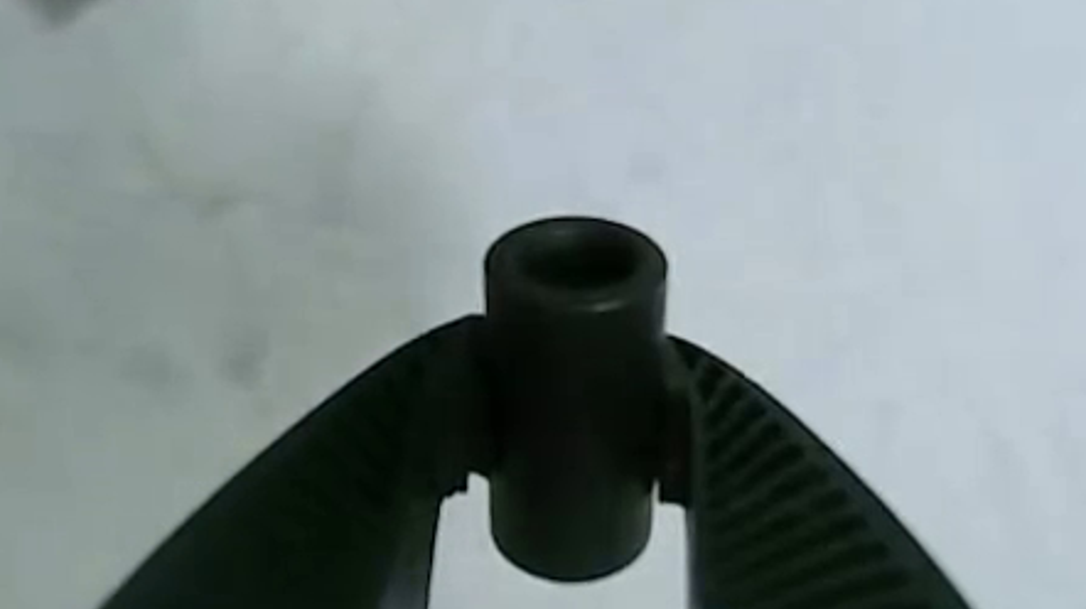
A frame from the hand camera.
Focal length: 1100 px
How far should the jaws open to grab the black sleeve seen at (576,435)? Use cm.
Approximately 2.1 cm.
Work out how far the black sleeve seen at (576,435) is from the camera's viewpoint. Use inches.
Depth: 4.9 in.
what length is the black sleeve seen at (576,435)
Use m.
I'd put the black sleeve seen at (576,435) at 0.044 m.
